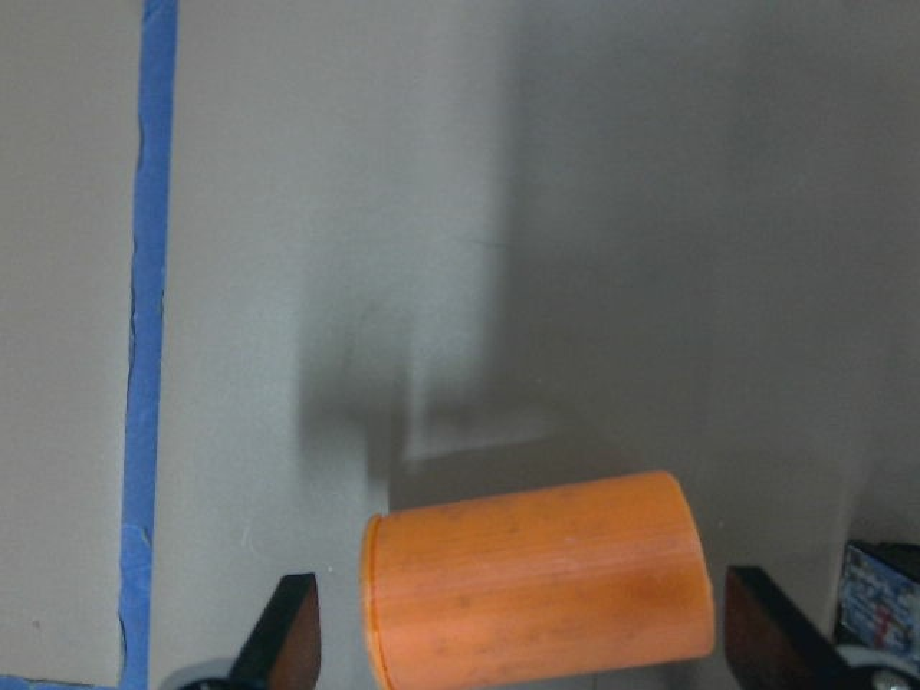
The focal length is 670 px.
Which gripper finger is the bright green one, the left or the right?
Neither gripper finger is bright green; both look dark.
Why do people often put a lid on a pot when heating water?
A lid traps heat and steam, so the water boils sooner.
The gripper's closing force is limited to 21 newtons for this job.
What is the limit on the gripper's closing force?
The closing force is limited to 21 newtons.
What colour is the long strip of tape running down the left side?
Blue
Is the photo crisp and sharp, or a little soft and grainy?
A little soft and grainy
how should u move the fingers to reach the cylinder at x=536, y=577 (side, height, depth)
In centimeters, please. Format: JSON Use signs: + is right and up and forward.
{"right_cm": 0.5, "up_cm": 0.3, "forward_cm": -0.2}
